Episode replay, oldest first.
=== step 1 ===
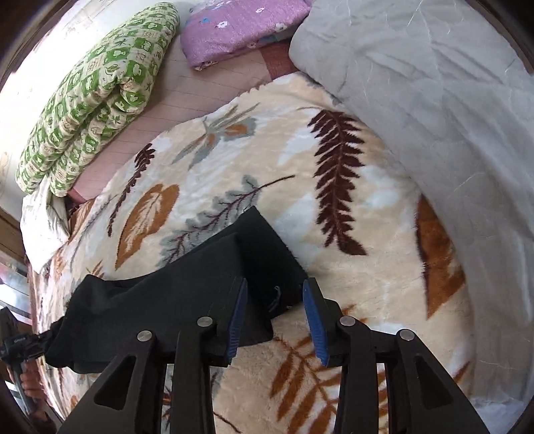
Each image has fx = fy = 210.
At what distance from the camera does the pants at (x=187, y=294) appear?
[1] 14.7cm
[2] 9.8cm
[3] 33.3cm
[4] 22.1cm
1
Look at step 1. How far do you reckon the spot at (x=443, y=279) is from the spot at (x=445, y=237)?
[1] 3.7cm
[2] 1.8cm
1
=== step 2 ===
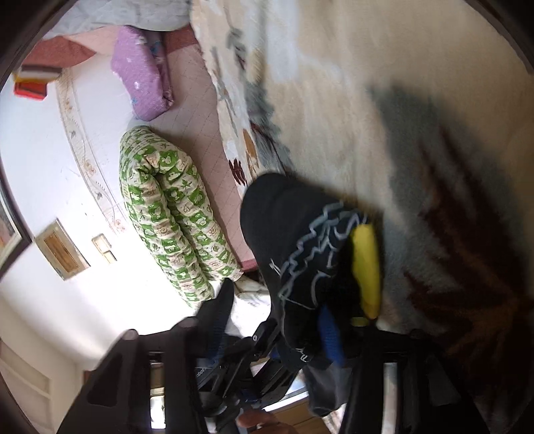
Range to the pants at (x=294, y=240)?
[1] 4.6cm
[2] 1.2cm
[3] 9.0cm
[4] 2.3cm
3
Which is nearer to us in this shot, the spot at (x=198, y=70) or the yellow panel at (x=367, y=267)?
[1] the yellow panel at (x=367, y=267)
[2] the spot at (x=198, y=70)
1
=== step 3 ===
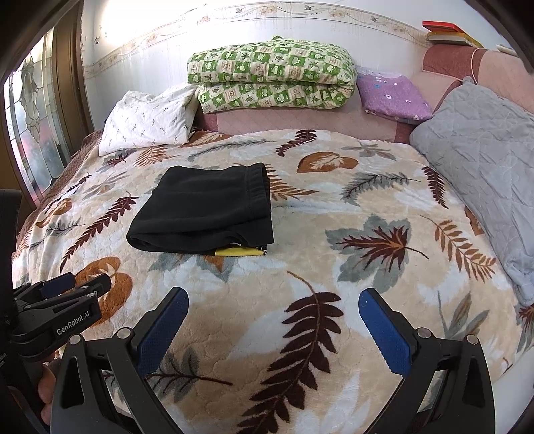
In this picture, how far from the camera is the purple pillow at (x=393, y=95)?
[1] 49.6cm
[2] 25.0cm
1
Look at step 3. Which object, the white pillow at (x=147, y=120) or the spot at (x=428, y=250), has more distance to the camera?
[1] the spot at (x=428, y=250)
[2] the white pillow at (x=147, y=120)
2
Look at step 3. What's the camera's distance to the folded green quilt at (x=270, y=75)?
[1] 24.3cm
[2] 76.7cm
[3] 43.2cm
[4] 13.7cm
3
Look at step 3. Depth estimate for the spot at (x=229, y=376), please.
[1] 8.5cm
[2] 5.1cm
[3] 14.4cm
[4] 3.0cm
3
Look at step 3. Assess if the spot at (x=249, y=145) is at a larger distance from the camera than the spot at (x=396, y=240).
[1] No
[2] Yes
2
